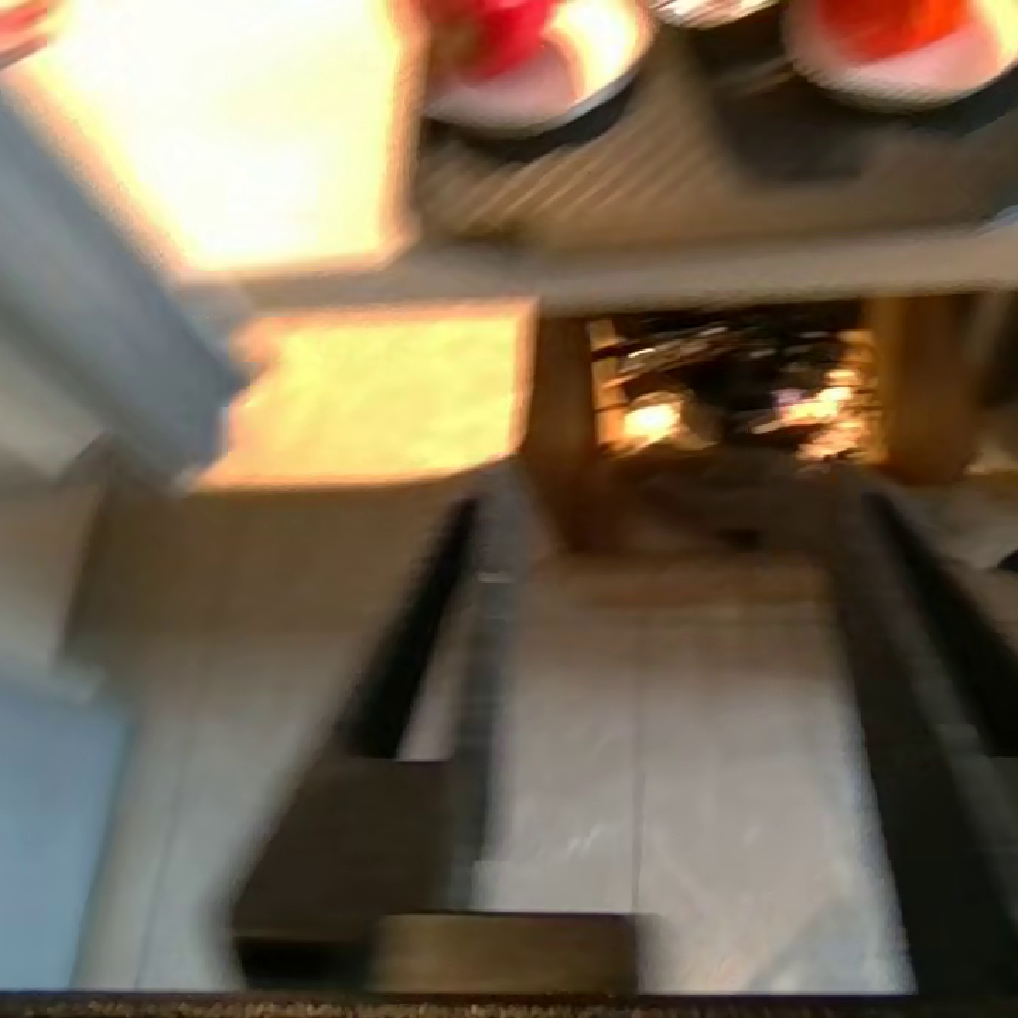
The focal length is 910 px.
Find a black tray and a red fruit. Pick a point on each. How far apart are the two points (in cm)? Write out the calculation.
Black tray: at (737, 160), depth ≈ 42.2 cm
Red fruit: at (485, 47), depth ≈ 43.2 cm
Difference across the image ≈ 13.2 cm
Depth difference = 43.2 - 42.2 = 1.0 cm
Straight-line distance = √(difference across the image² + depth difference²) = √(13.2² + 1.0²) = 13.2 cm
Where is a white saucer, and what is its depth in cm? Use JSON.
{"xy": [932, 75], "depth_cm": 41.5}
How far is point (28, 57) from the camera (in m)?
0.524
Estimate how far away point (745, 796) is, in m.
1.065
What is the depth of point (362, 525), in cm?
126.5
